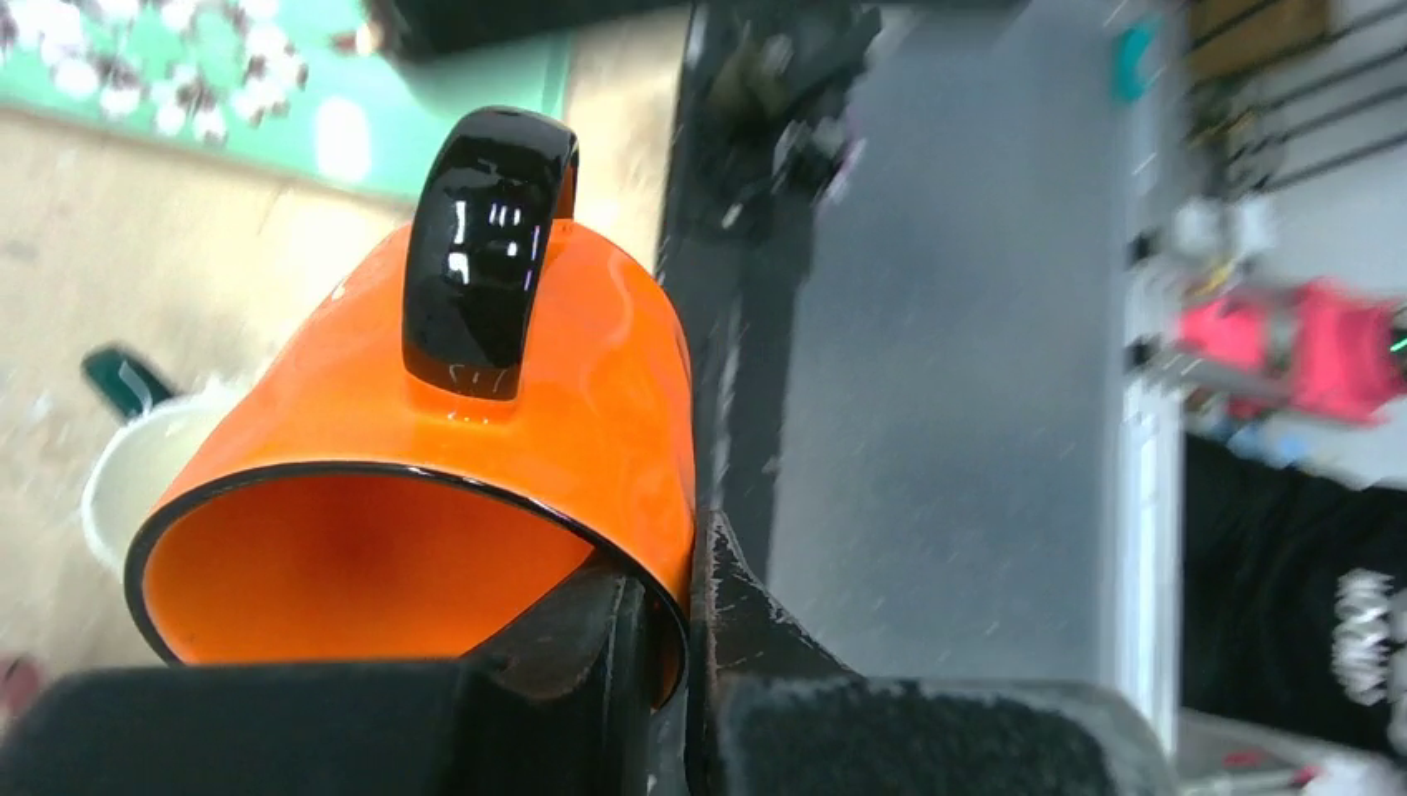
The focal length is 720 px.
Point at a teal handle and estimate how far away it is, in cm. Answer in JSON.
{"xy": [125, 380], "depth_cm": 28.6}
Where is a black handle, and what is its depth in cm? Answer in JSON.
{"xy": [500, 183], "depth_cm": 9.4}
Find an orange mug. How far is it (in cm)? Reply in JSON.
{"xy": [452, 448], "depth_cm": 9.5}
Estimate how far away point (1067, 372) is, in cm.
68.0
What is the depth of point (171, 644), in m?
0.117
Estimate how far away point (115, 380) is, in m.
0.285
